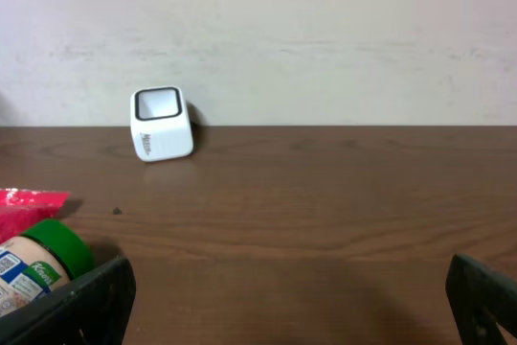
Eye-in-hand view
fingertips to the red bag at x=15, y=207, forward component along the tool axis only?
~8.6 inches
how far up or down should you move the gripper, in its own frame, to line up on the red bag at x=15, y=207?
4.2 inches down
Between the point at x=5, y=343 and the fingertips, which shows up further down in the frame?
the point at x=5, y=343
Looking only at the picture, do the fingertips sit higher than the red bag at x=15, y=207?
no
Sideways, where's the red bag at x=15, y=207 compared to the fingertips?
11.8 inches to the left
